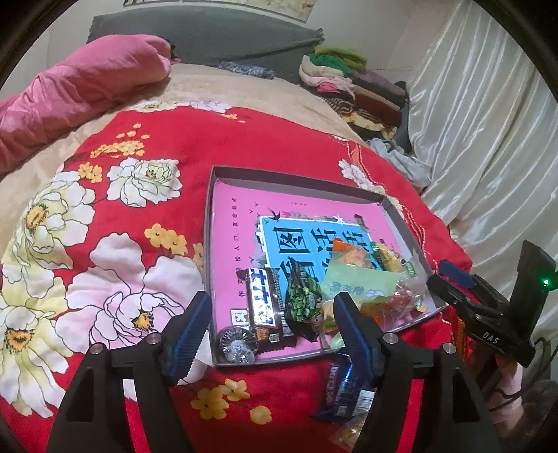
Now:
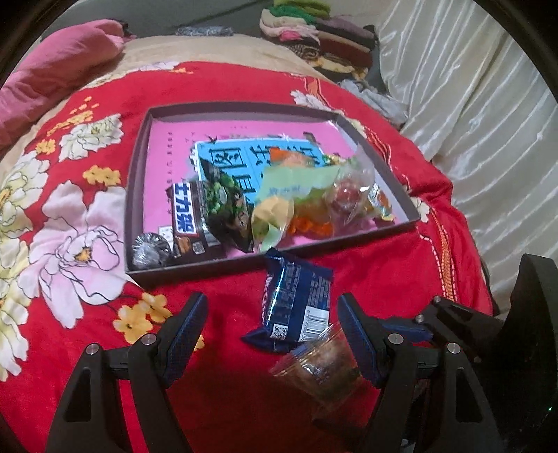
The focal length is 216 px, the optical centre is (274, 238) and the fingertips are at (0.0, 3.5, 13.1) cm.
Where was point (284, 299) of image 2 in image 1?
[349, 387]
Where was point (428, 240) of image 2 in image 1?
[448, 323]
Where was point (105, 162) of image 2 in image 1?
[168, 222]
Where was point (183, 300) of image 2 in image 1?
[261, 384]
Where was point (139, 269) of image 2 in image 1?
[229, 362]
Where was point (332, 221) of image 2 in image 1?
[385, 318]
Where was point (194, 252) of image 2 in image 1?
[269, 341]
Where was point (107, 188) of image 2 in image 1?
[174, 256]
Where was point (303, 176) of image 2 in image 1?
[366, 277]
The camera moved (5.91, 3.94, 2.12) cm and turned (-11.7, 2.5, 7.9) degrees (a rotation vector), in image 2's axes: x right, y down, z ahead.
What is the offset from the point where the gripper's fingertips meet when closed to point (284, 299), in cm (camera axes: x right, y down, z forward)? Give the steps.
In image 1: (349, 387)
Lens distortion: too large to triangulate
Depth by eye ≈ 13.4 cm
Right of the camera = (x − centre x) × depth / focal length = (284 − 274) × 13.4 / 216 = 0.6 cm
Down from the camera = (y − centre y) × depth / focal length = (299 − 238) × 13.4 / 216 = 3.8 cm
Offset = (right, down, depth) − fingertips = (0.6, 3.8, 13.4) − (0.0, 3.5, 13.1) = (0.6, 0.3, 0.3) cm
Would closing now pinch that exact spot? yes
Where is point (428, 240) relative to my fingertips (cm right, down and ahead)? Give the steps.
In image 1: (448, 323)
Lens distortion: too large to triangulate
Depth by eye ≈ 23.8 cm
Right of the camera ≈ 20.8 cm
Down from the camera ≈ 0.2 cm
Offset = (right, down, depth) − fingertips = (20.8, 0.2, 23.8) − (0.0, 3.5, 13.1) = (20.8, -3.3, 10.7) cm
Would closing now pinch that exact spot? no
